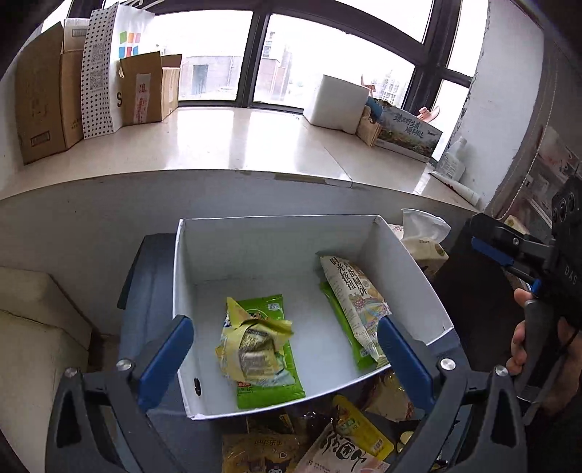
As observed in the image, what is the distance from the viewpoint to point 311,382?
0.801ft

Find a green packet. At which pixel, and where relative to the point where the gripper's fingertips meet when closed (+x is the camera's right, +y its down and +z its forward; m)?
[276,390], offset (-0.011, 0.122, 0.089)

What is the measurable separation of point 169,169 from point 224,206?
11.3cm

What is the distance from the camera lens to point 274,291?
32.9cm

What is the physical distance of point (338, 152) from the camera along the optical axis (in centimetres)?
47.7

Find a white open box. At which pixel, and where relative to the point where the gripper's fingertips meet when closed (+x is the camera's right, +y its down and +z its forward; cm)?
[276, 220], offset (-1.2, -7.4, 14.5)

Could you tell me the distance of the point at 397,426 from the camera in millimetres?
210

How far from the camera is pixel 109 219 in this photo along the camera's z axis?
1.024 feet

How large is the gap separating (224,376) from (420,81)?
118.6cm

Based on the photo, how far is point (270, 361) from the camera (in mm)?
202

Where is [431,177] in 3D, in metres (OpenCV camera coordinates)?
(0.464, -0.240, 0.581)

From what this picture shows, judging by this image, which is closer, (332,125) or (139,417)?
(139,417)

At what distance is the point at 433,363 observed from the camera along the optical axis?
0.065 metres

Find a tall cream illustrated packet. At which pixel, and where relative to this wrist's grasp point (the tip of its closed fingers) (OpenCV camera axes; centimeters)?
(355,295), offset (9.5, 2.5, 16.5)

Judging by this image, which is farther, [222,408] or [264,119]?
[264,119]

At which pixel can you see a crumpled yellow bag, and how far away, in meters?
(251, 346), 0.206 meters

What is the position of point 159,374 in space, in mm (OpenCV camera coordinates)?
(-50, 48, 68)

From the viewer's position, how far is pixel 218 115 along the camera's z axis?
1.817 feet

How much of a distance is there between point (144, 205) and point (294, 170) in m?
0.261

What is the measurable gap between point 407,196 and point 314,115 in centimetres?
39.8

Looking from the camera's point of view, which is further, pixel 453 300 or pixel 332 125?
pixel 453 300
